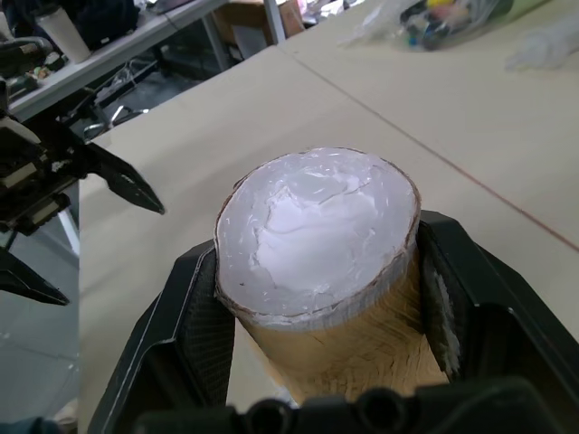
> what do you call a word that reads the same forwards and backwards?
a word that reads the same both ways is called a palindrome.
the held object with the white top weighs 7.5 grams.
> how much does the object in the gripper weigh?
7.5 grams
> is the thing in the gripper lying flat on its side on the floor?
no, it's held in the jaws
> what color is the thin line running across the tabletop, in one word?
red
> Based on this photo, what's the distance between the tan-yellow tapered paper cup at (330, 270) and the surface at (260, 200), in centimetres? Leave out the unit.
3.0
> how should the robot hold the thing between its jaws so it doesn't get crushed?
gently, with a light grip
> Give the depth of the surface at (255, 298) relative to the camera. Measure in centimetres. Leave out the unit.
7.4
